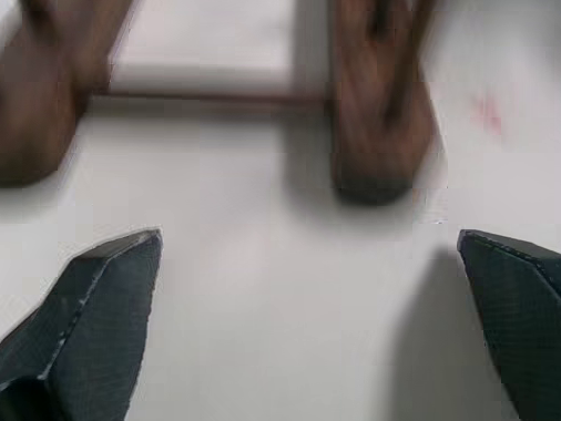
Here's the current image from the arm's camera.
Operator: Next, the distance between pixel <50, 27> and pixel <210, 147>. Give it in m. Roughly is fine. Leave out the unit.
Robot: 0.06
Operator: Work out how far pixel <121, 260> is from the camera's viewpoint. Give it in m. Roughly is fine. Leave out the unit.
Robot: 0.08
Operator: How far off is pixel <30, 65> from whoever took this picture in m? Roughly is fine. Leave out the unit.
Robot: 0.12
